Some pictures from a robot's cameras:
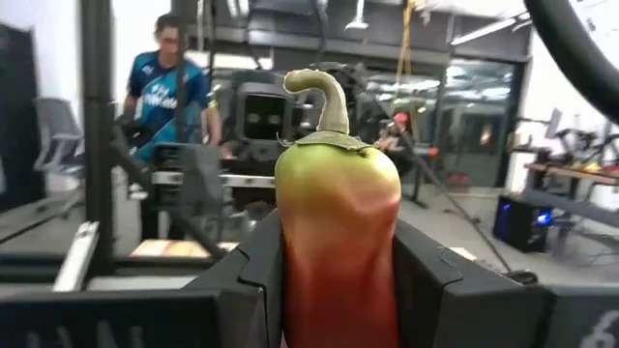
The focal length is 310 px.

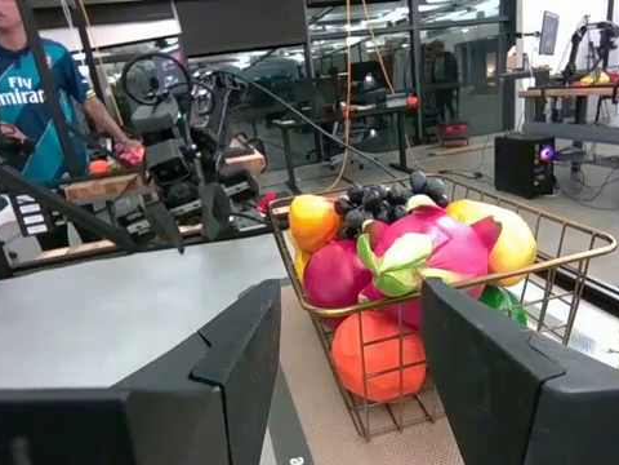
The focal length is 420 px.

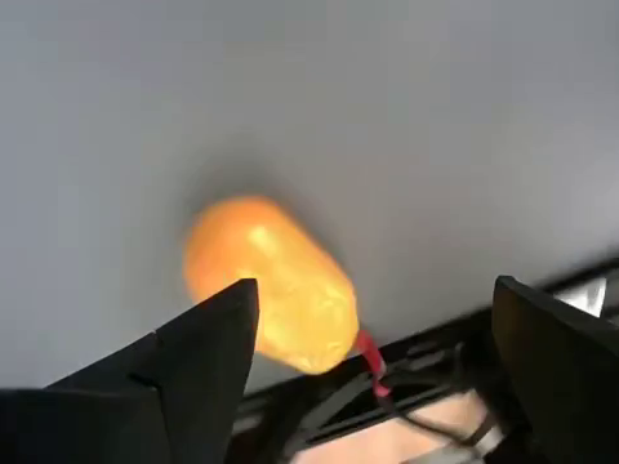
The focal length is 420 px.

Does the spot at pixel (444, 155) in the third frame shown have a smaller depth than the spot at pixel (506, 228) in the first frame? yes
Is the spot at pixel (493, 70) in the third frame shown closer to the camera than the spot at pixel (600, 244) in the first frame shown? yes
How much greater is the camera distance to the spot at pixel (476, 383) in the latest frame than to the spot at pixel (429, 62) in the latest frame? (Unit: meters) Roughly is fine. 0.1
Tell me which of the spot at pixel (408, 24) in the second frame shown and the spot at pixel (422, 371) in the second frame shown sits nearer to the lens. spot at pixel (422, 371) in the second frame shown
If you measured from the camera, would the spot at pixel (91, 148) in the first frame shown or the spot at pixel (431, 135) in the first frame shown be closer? spot at pixel (91, 148) in the first frame shown
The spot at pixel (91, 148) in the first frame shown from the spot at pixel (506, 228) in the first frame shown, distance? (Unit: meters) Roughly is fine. 3.6
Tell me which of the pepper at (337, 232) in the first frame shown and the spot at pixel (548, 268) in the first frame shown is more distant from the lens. spot at pixel (548, 268) in the first frame shown
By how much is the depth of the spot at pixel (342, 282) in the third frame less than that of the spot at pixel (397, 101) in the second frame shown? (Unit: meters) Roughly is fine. 4.0
